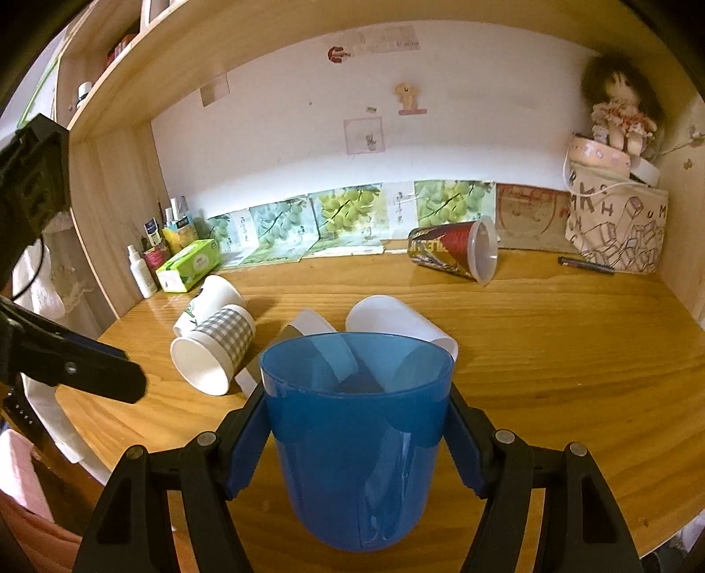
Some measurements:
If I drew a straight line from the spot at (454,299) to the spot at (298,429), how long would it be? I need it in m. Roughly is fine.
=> Approximately 0.28 meters.
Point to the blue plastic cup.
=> (357,441)
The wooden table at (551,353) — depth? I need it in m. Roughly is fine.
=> Approximately 0.22 meters.
